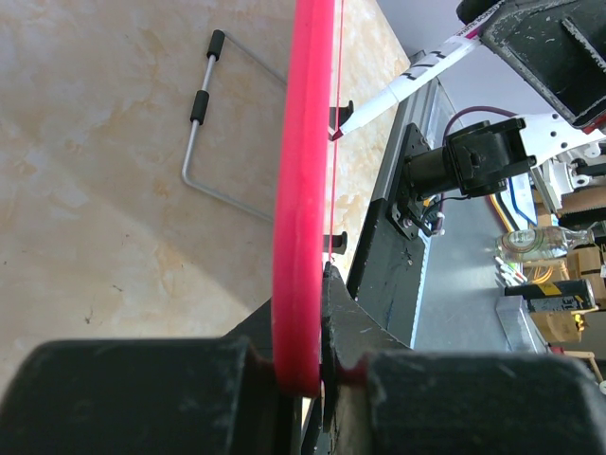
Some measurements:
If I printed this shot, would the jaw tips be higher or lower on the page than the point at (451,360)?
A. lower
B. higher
B. higher

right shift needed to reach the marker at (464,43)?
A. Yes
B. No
A. Yes

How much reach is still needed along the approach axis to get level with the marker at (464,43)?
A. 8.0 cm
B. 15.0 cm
A. 8.0 cm

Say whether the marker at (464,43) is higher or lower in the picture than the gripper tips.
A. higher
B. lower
A. higher

